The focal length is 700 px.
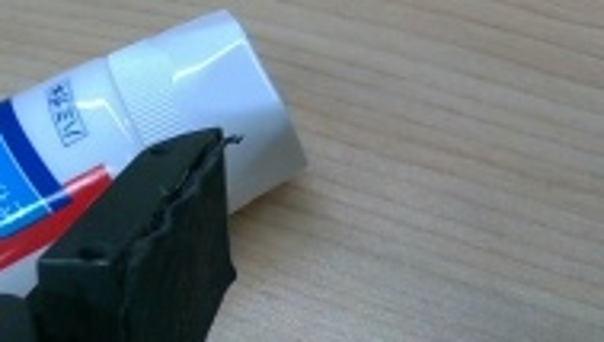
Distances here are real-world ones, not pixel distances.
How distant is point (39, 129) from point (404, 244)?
0.07m

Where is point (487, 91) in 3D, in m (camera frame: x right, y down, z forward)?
(0.045, -0.019, 0.162)

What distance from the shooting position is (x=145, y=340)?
0.07m

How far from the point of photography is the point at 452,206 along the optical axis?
0.15 m

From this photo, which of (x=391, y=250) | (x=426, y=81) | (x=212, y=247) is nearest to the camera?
(x=212, y=247)

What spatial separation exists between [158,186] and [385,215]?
0.243 feet

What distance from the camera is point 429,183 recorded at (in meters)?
0.15

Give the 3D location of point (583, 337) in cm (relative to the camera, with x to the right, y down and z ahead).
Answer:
(5.4, 3.2, 13.0)

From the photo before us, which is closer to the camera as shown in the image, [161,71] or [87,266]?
[87,266]

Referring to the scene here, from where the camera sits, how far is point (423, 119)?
160 mm

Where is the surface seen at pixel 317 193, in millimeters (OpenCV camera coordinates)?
(4, 5, 154)

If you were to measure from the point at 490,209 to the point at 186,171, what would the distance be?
80mm

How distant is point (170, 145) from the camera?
95mm

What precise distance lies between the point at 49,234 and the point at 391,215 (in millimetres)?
66

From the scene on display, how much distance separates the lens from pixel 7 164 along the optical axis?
12.4 cm

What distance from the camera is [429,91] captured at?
6.46 inches

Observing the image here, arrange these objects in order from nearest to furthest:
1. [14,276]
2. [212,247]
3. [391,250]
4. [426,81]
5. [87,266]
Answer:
[87,266] < [212,247] < [14,276] < [391,250] < [426,81]

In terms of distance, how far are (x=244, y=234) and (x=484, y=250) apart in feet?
0.17

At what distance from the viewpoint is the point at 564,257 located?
13.8cm

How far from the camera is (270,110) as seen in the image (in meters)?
0.13

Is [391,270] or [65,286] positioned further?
[391,270]
